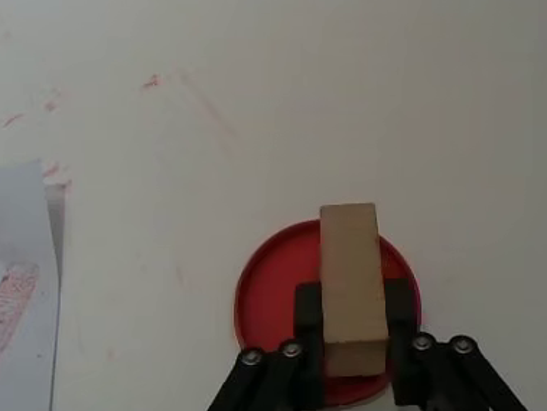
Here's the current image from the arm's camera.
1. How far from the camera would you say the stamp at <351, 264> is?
The depth is 17 cm.
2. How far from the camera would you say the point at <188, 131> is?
The depth is 26 cm.
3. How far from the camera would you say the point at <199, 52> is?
The depth is 28 cm.
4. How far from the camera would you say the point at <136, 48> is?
The depth is 28 cm.
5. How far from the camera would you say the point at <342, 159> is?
The depth is 25 cm.
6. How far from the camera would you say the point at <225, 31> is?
The depth is 28 cm.
